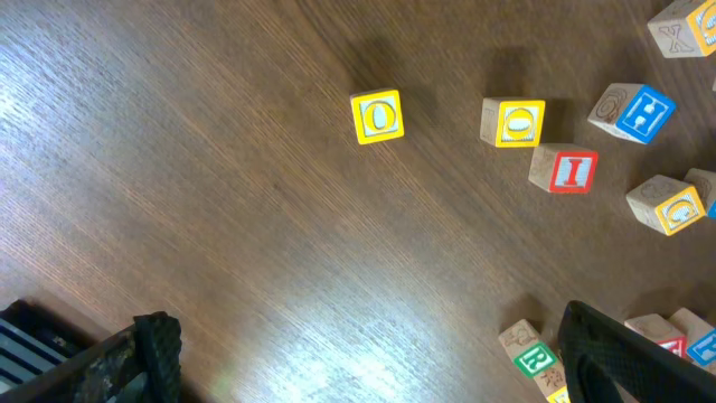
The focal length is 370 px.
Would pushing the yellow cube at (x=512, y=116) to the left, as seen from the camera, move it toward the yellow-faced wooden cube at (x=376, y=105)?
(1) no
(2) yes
(2) yes
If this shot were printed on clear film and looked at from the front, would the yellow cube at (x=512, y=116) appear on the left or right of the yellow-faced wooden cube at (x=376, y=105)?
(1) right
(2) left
(1) right
